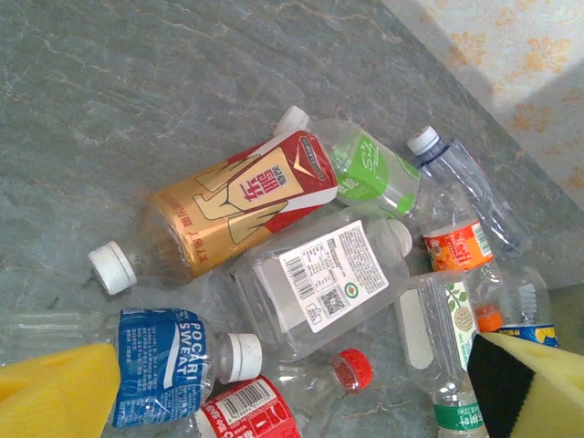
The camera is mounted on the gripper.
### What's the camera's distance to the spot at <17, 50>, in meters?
0.262

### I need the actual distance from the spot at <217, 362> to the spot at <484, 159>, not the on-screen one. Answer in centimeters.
46.4

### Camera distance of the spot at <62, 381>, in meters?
0.075

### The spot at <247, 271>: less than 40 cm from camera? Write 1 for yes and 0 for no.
1

